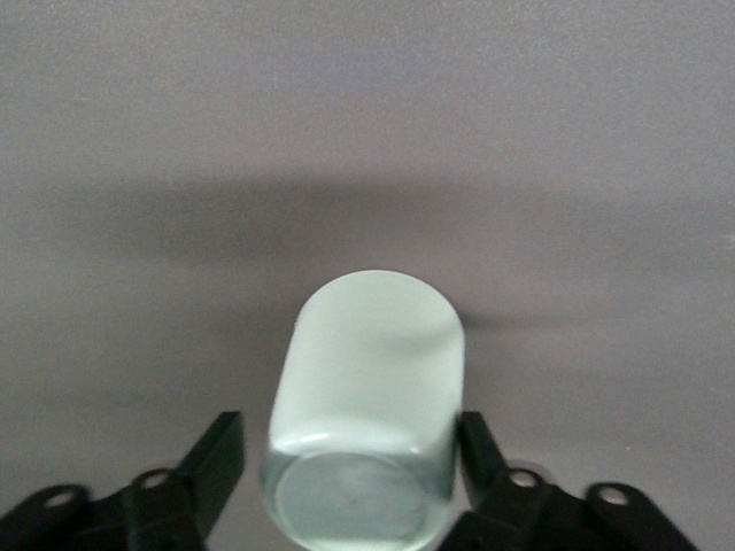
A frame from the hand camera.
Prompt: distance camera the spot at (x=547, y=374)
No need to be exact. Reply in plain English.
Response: Roughly 19 centimetres.

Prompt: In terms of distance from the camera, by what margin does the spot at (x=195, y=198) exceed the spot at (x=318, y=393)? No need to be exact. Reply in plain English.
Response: Close to 4 centimetres.

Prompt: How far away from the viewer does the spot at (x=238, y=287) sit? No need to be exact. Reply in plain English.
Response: It's 19 centimetres away.

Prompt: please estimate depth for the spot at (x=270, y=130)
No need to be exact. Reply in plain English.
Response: I'd say 16 centimetres.

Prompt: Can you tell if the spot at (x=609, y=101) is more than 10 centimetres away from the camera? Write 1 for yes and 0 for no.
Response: 1

